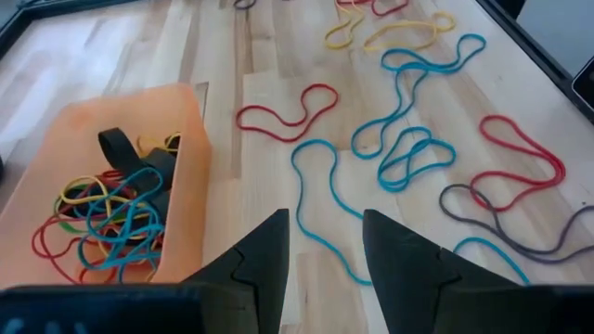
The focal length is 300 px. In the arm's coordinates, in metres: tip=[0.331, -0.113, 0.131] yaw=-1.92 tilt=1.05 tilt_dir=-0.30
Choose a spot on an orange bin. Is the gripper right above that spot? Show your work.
Orange bin: at (155, 112)
Going straight down, the gripper lands at: (330, 315)
Gap right in the image ~ -0.154 m
Gap up in the image ~ 0.168 m
Image right, in the arm's axes = (cos(yaw), sin(yaw)) = (cos(-1.92), sin(-1.92)) = (-0.342, -0.940)
Image up, in the arm's axes = (-sin(yaw), cos(yaw)) = (0.940, -0.342)
Move = gap right * image right + gap up * image up = -0.154 * (-0.342, -0.940) + 0.168 * (0.940, -0.342) = (0.211, 0.087) m
Goal = tip + move = (0.331, -0.113) + (0.211, 0.087) = (0.542, -0.026) m
Length of the move = sqrt(0.211**2 + 0.087**2) = 0.228 m
Lined up (within 0.02 m)? 0.228 >= 0.02, so no
